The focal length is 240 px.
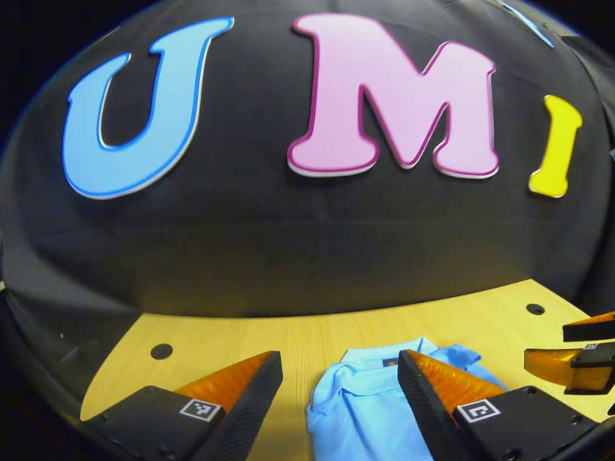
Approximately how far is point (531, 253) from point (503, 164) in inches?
12.43

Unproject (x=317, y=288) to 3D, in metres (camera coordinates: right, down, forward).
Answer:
(0.017, 0.117, 0.415)

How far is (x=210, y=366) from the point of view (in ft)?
1.075

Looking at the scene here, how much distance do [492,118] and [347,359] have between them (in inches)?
20.72

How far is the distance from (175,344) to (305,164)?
1.484 feet

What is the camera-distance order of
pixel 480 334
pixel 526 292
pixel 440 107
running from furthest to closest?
pixel 526 292 → pixel 480 334 → pixel 440 107

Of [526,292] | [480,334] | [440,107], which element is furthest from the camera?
[526,292]

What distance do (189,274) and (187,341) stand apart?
16.8 cm

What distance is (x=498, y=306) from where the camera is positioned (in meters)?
0.397

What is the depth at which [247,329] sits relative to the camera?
17.17 inches

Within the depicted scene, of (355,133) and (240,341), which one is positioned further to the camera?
(240,341)

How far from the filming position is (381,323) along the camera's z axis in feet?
1.385

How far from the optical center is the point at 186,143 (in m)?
0.278

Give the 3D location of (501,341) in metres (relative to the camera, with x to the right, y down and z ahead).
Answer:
(0.361, 0.233, 0.291)

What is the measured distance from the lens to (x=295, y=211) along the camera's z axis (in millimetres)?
337

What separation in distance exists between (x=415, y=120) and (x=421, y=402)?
351mm

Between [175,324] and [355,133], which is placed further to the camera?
[175,324]

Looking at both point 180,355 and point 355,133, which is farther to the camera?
point 180,355

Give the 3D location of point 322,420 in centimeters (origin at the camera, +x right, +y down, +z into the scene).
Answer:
(0.7, 28.4, 22.1)

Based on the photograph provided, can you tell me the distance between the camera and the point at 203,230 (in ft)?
1.117

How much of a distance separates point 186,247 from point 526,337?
659 mm

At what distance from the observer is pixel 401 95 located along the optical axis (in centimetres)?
26.3

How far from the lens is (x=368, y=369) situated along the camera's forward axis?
0.300 meters
